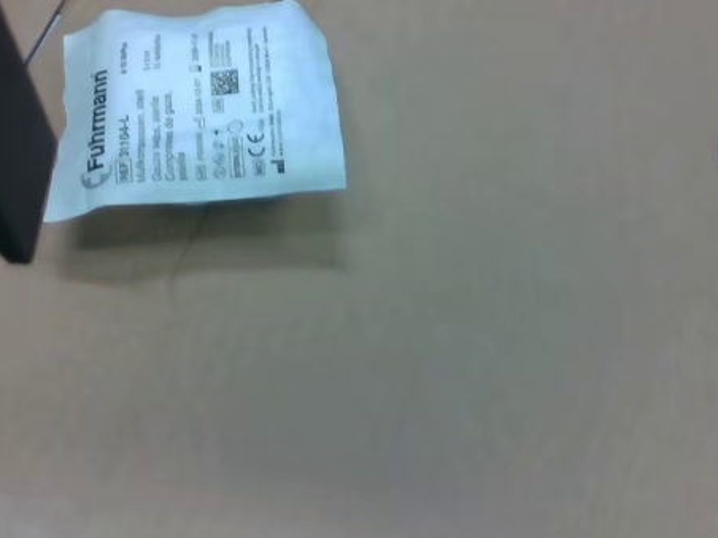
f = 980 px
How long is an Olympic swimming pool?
An Olympic swimming pool is 50 metres long.
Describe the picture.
A pale Fuhrmann gauze packet with printed text sits near the top left of a plain greyish-brown surface, with a dark object at the left edge.
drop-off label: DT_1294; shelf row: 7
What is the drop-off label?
The drop-off label is DT_1294.
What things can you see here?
I can see a printed gauze packet, a plain greyish-brown surface and a dark object at the left edge.
please estimate depth for the surface at (80,337)
(in centimetres) Leave out the unit.
28.2
Which would the camera see as farther away: the surface at (517,65) or the cotton packet at (199,110)?
surface at (517,65)
